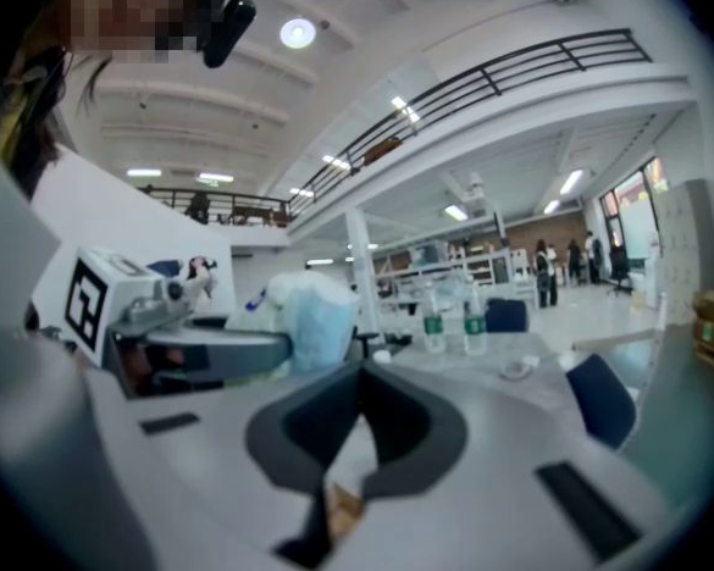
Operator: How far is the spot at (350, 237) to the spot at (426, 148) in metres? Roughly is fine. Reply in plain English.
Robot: In the real scene, the spot at (350, 237) and the spot at (426, 148) are separated by 1.8 meters, point to point.
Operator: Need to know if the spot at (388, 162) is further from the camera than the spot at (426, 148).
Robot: Yes
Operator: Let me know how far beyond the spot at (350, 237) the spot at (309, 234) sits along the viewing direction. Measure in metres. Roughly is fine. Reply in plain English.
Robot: The camera's distance to the spot at (309, 234) is greater than its distance to the spot at (350, 237) by 1.0 meters.
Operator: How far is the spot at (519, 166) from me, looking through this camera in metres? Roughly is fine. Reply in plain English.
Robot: From the lens, the spot at (519, 166) is about 2.1 meters away.
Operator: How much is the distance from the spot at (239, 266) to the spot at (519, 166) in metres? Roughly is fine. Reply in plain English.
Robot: The direct distance between the spot at (239, 266) and the spot at (519, 166) works out to 6.7 meters.
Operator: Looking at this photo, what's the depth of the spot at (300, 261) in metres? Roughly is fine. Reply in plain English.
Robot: Looking through the camera, the spot at (300, 261) is about 6.0 meters away.
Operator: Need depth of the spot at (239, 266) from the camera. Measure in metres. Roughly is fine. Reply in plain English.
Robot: The range from the camera to the spot at (239, 266) is 4.7 meters.
